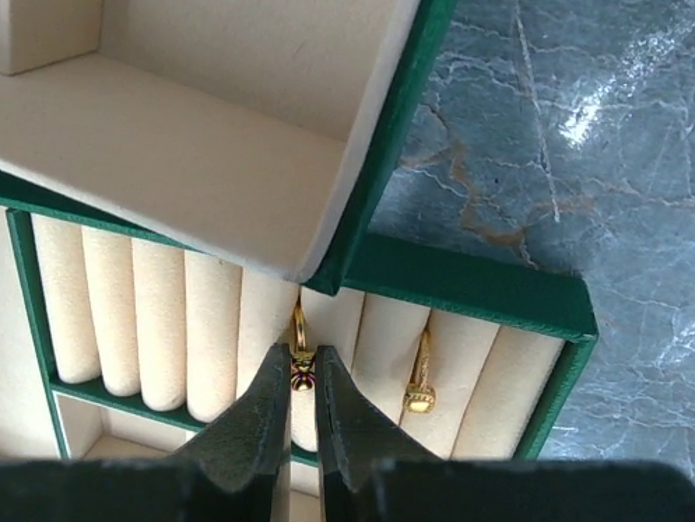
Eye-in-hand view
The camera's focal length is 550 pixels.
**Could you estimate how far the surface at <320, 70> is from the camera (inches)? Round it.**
It's about 5 in away.

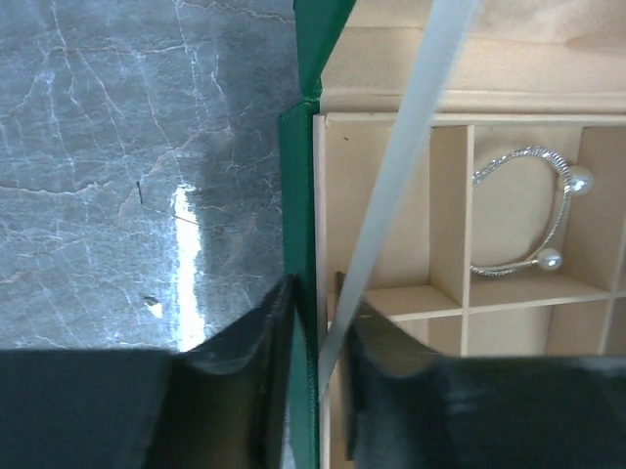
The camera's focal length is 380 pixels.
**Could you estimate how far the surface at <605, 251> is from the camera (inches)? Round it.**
It's about 7 in away.

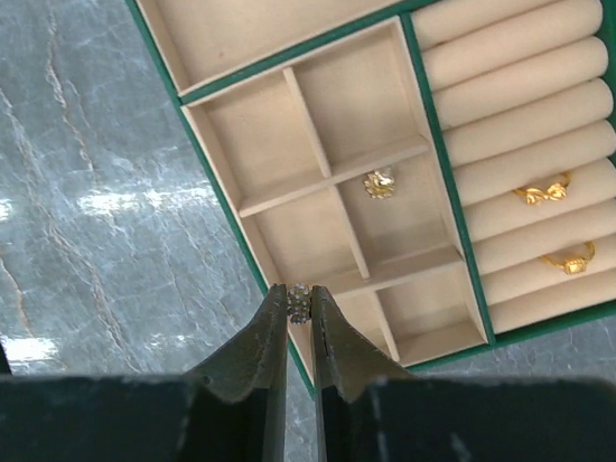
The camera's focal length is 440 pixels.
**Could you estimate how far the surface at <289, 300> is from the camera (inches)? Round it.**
It's about 6 in away.

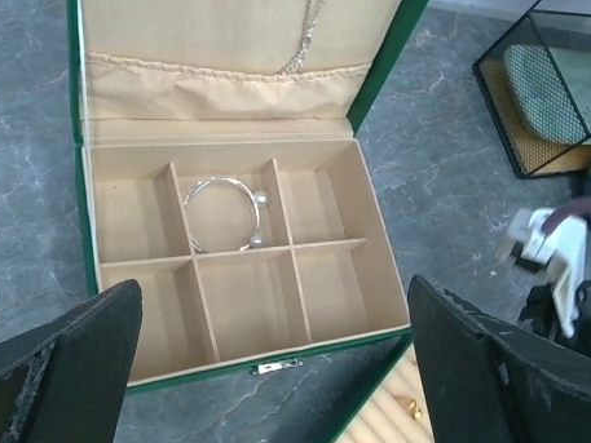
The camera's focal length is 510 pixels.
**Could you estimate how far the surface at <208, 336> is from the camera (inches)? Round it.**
It's about 14 in away.

